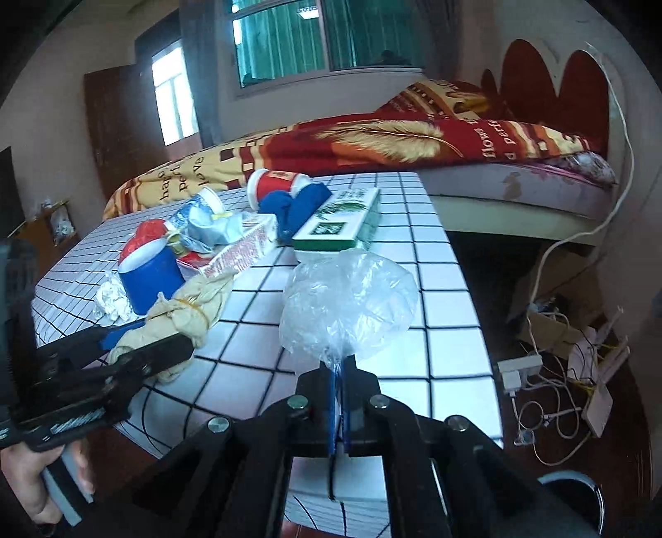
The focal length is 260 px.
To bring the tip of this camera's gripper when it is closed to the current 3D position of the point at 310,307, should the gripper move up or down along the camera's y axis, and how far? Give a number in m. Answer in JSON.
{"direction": "up", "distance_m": 0.026}

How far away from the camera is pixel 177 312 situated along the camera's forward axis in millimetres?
152

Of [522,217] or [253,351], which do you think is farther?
[522,217]

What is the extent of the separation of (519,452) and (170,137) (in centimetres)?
372.6

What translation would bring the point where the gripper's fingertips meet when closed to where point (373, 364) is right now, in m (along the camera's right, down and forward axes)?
(0.022, 0.010, 0.014)

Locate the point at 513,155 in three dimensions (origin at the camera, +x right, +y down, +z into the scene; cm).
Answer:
(42.8, -30.9, 43.4)

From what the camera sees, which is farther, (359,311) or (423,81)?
(423,81)

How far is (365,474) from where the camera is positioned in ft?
0.313

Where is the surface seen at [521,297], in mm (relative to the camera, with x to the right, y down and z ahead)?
(587, 37, 636)

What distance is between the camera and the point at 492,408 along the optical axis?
103 mm

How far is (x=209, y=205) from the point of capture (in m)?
0.315

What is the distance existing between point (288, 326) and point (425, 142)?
1.767 ft

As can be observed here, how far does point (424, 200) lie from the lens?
33.6 cm

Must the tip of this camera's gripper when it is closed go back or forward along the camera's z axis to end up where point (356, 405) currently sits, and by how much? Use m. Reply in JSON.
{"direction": "back", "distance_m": 0.048}

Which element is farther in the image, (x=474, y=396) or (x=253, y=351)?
(x=253, y=351)

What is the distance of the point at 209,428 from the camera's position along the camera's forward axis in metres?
0.063

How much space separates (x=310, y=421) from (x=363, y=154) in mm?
543

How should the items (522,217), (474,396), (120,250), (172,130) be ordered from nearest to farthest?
(474,396), (120,250), (522,217), (172,130)

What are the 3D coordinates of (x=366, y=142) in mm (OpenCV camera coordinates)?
(72, -318, 500)

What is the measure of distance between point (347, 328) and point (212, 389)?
100mm

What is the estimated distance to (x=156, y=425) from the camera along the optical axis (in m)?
0.118

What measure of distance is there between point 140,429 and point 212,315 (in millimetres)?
106

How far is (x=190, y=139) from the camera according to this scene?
2397 millimetres

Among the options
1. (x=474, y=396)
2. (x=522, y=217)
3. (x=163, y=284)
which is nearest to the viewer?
(x=474, y=396)

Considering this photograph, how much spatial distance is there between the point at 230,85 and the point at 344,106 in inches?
40.65

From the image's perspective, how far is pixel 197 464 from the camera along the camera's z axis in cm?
5.2

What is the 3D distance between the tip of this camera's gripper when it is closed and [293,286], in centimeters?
4.3
